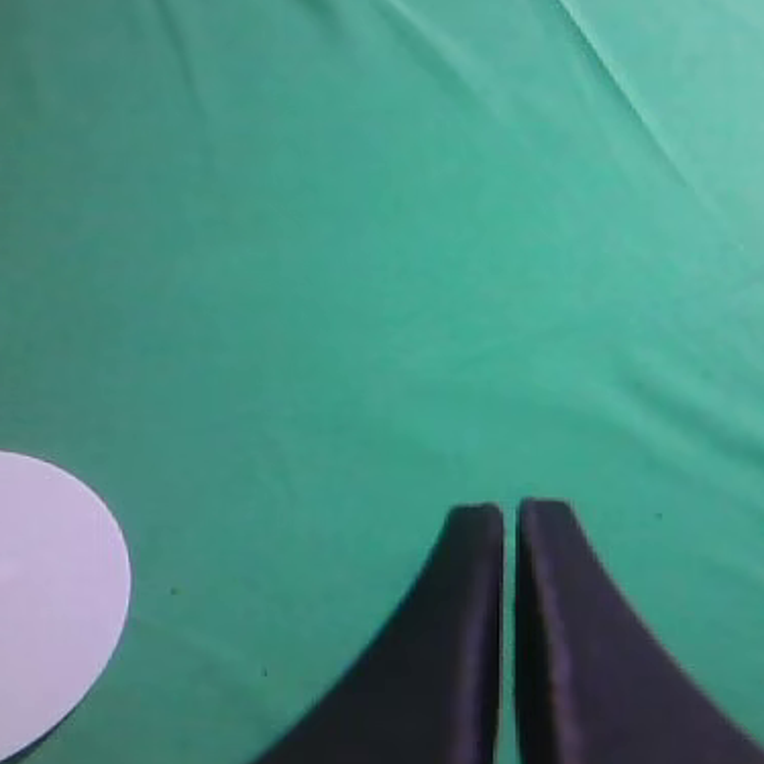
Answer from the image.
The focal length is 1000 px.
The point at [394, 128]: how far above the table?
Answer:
0.0 cm.
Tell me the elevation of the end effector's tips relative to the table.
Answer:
23.9 cm.
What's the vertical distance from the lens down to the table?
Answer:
35.2 cm.
